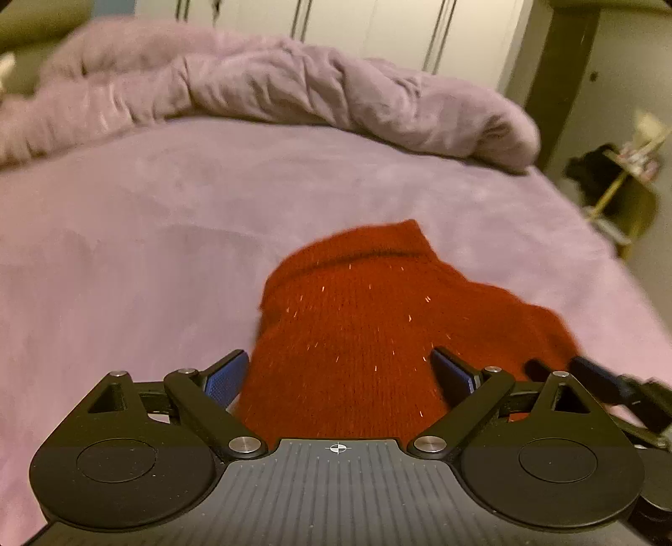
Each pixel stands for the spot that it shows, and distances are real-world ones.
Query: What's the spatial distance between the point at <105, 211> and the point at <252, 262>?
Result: About 201 mm
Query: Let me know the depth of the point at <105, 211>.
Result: About 278 mm
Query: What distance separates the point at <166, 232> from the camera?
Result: About 271 mm
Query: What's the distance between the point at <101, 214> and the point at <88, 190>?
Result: About 84 mm
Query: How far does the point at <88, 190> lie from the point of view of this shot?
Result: About 304 mm
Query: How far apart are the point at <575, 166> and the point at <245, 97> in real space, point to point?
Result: About 2131 mm
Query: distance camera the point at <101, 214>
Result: About 272 mm
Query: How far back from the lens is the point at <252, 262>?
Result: About 260 mm
